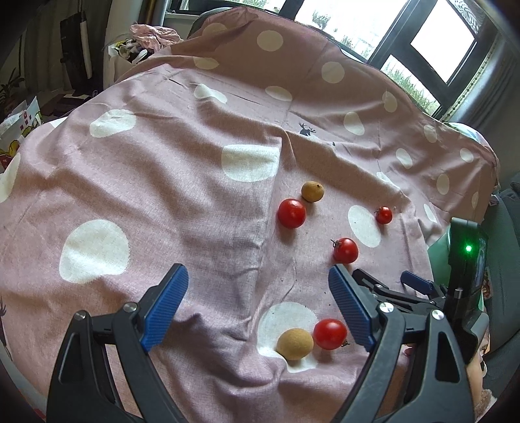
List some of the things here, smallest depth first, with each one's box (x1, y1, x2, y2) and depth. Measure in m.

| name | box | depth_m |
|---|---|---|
| yellow-brown round fruit | [276, 328, 314, 361] | 0.120 |
| red tomato | [313, 319, 347, 350] | 0.132 |
| red tomato | [333, 238, 359, 264] | 0.190 |
| red tomato | [278, 198, 306, 229] | 0.193 |
| pink polka dot cloth | [0, 7, 498, 423] | 0.206 |
| yellow-brown round fruit | [301, 181, 324, 202] | 0.226 |
| red tomato | [376, 207, 393, 225] | 0.265 |

